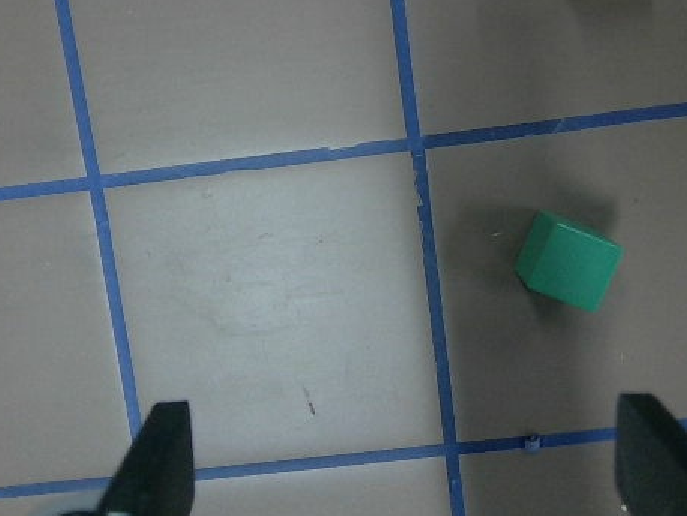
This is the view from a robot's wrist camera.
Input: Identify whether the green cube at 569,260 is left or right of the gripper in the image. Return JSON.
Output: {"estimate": "right"}
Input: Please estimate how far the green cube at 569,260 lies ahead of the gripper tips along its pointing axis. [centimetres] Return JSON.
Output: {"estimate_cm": 30.0}
